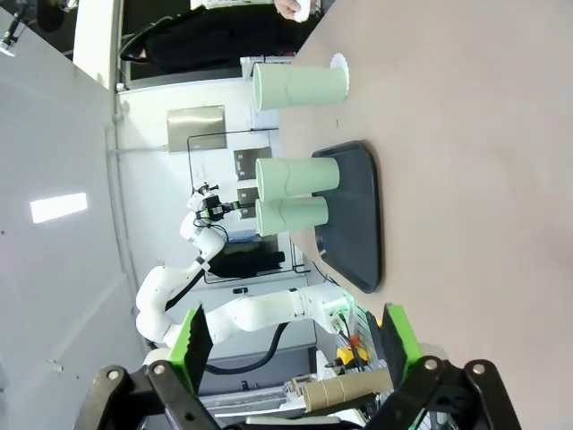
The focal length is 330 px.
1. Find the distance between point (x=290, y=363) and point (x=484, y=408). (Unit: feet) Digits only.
17.8
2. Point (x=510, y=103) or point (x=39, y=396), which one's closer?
point (x=510, y=103)
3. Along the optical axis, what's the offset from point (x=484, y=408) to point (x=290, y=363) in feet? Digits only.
16.2
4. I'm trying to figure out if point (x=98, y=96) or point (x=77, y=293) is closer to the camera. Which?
point (x=77, y=293)
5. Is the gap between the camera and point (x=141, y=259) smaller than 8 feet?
No.
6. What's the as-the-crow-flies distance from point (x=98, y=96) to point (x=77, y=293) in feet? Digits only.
7.9
